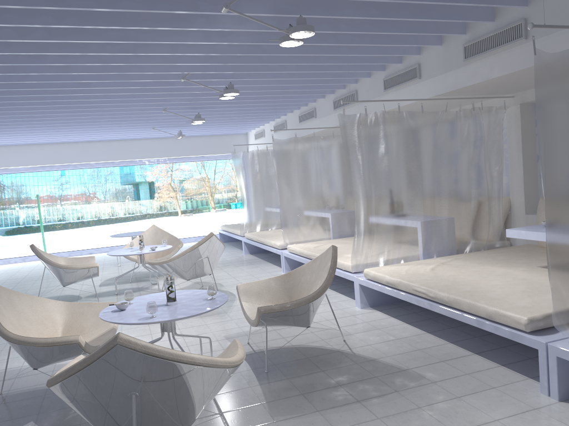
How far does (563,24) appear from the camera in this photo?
3505 mm

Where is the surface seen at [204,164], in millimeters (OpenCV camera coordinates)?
(-2138, -1303, 13210)

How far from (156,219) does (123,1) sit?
10.1 metres

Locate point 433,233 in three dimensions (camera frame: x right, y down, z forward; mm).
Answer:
(1522, 213, 5044)

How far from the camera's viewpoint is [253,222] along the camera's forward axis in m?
8.97

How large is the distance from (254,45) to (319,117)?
10.7 ft

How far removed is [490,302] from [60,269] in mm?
4741

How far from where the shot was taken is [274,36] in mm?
4210

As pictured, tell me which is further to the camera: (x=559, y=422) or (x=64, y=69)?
(x=64, y=69)

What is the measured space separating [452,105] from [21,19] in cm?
450

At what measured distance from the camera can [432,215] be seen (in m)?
5.05

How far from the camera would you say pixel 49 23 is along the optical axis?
333 cm

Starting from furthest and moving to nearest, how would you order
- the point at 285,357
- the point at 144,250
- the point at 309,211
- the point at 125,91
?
1. the point at 309,211
2. the point at 144,250
3. the point at 125,91
4. the point at 285,357

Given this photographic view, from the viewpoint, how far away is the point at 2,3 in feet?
9.61

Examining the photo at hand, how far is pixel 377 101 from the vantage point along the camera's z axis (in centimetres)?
473

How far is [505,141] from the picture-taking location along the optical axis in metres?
5.71

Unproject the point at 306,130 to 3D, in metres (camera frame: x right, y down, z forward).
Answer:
(0.37, -1.38, 8.22)

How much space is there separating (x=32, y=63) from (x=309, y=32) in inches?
99.3

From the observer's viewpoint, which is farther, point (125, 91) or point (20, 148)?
point (20, 148)

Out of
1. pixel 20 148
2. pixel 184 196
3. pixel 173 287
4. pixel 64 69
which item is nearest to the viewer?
pixel 173 287

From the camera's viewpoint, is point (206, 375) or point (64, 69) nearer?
point (206, 375)

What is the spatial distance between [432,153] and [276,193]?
439 cm

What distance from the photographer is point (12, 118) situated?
6.99 meters
